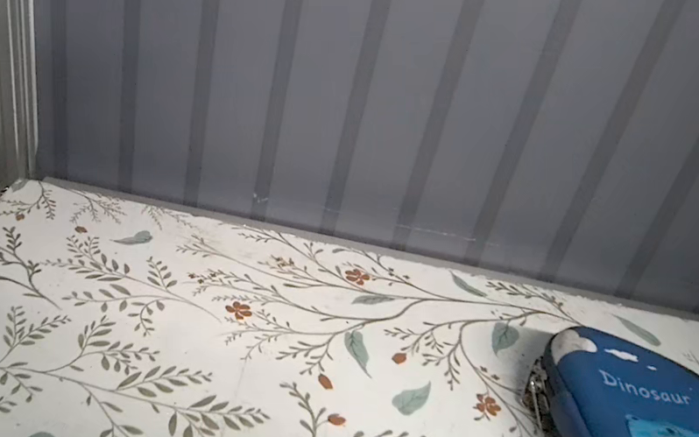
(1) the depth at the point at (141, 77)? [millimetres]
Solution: About 415 mm from the camera.
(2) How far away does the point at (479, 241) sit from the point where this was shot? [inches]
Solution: Roughly 19.2 in from the viewpoint.
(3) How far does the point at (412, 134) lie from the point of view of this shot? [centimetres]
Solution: Close to 44.4 cm.
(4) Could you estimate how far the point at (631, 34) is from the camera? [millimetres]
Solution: The camera is 417 mm from the point at (631, 34).
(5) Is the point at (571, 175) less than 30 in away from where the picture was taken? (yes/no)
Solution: yes
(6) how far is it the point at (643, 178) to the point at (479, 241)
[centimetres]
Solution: approx 11.1 cm
